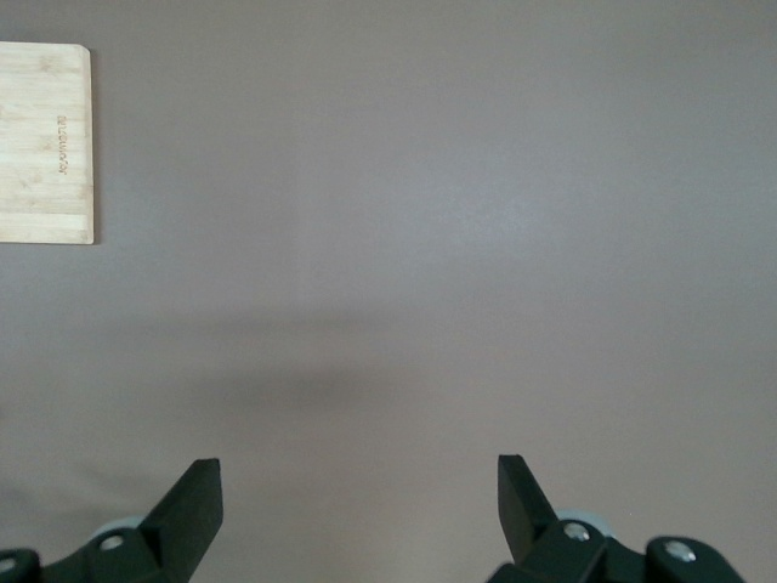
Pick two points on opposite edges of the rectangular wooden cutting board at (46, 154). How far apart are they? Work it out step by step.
Physical size ≈ 23.9 cm
Endpoints: (46, 44), (46, 242)
Size in pixels = 242 - 44 = 198 px
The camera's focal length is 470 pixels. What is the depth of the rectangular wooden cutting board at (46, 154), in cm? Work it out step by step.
Depth = focal length * physical size / size in pixels = 470 * 23.9 / 198 = 56.7 cm
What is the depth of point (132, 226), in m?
0.591
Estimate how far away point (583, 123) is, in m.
0.574
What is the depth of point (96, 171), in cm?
58.4
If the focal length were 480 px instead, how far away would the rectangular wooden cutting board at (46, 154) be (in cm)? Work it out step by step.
Depth = focal length * physical size / size in pixels = 480 * 23.9 / 198 = 57.9 cm
